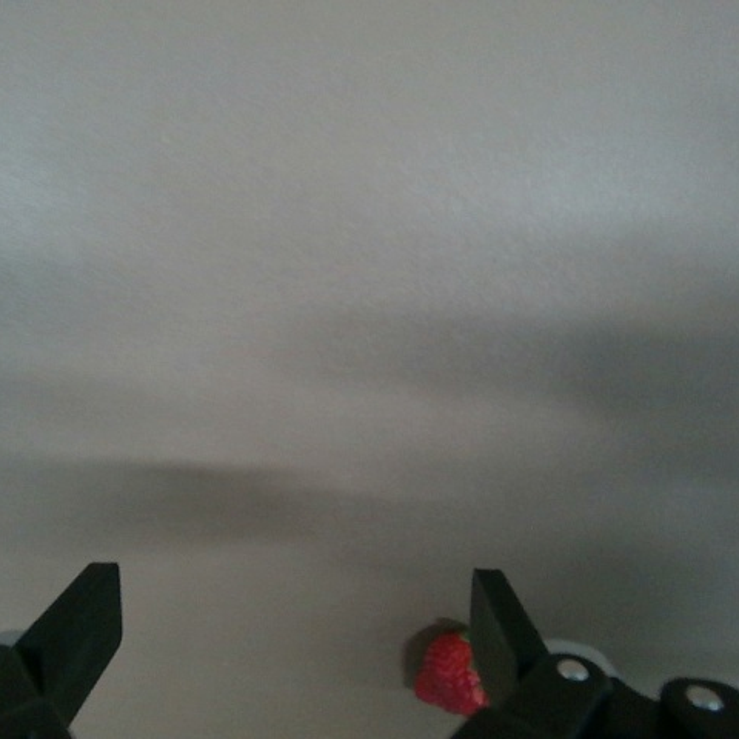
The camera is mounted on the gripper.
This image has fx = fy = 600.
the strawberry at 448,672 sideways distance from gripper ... Right by 6 cm
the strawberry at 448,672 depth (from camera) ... 24 cm
